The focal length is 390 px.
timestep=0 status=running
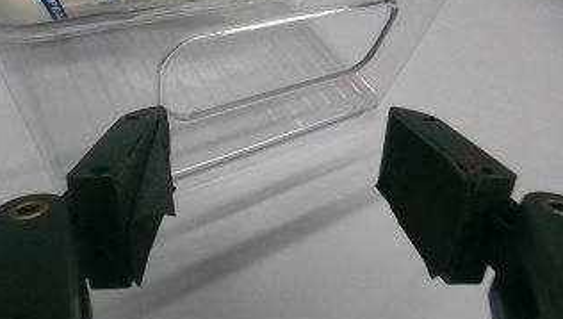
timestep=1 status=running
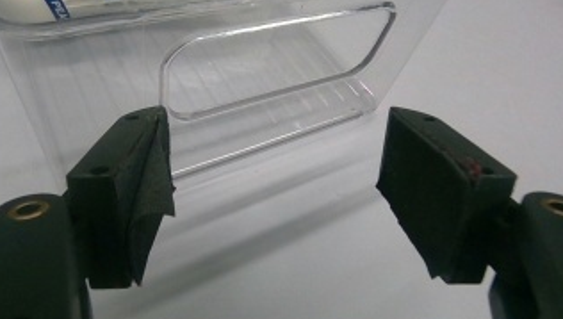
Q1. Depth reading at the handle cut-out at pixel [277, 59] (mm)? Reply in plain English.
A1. 207 mm from the camera.

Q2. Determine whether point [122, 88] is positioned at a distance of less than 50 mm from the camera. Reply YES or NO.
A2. NO.

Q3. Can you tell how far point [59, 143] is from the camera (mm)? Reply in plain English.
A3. Roughly 105 mm from the viewpoint.

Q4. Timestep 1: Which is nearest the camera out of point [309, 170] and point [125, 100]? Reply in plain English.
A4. Point [125, 100], I think.

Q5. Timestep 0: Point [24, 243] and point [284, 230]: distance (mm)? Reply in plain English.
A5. I'd say 98 mm.

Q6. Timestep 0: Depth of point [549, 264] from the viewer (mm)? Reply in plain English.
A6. I'd say 63 mm.

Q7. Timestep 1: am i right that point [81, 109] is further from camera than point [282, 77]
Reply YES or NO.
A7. NO.

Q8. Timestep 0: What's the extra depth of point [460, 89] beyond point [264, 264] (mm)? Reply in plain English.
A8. 90 mm behind.

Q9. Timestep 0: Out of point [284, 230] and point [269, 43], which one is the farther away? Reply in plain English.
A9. I'd go with point [269, 43].

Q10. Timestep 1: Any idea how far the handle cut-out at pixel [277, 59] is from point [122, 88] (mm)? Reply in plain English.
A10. Roughly 121 mm.

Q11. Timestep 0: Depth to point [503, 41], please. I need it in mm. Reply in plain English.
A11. It's 272 mm away.

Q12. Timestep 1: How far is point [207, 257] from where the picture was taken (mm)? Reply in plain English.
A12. Roughly 135 mm from the viewpoint.

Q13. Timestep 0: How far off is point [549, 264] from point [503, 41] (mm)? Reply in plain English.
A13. Best guess: 255 mm.

